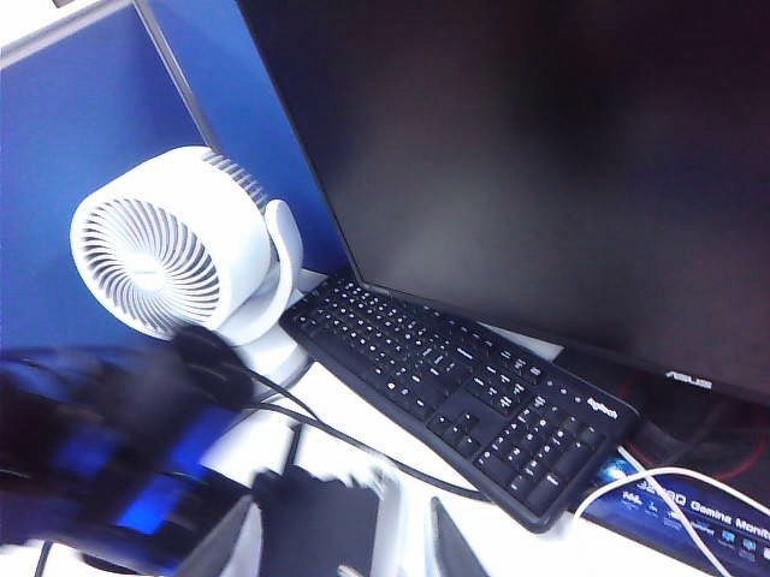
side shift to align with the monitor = right: 9 centimeters
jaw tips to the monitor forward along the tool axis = 26 centimeters
